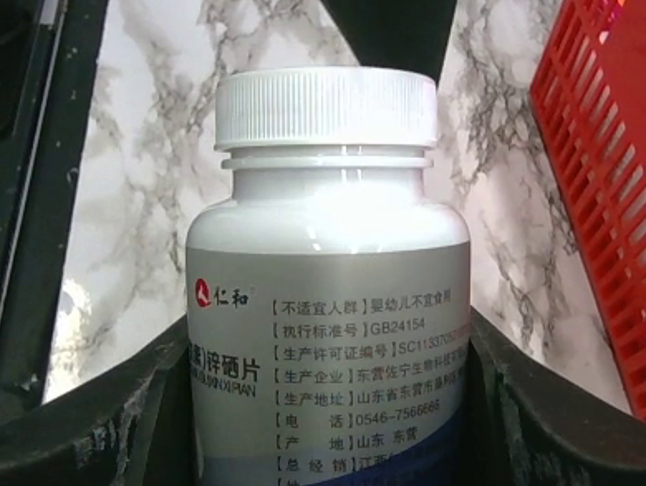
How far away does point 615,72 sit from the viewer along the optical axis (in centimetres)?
39.8

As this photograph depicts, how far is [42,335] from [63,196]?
0.323 feet

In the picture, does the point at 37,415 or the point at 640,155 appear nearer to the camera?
the point at 37,415

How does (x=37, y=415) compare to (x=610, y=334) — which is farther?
(x=610, y=334)

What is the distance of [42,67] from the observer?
492mm

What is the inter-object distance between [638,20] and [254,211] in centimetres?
35.2

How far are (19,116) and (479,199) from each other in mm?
337

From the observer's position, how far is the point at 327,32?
1.803ft

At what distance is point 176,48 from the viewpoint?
51.8cm

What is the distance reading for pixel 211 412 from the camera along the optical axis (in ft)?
0.345

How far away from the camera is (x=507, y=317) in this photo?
0.443m

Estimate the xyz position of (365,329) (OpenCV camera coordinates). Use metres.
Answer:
(0.006, 0.013, 0.096)

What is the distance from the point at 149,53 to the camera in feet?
1.681

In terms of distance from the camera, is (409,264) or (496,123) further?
(496,123)

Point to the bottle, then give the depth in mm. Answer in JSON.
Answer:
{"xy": [328, 382], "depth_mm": 95}

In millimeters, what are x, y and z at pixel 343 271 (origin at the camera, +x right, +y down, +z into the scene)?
(3, 4, 94)

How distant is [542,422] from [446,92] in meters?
0.487

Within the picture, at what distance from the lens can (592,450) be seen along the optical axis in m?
0.067
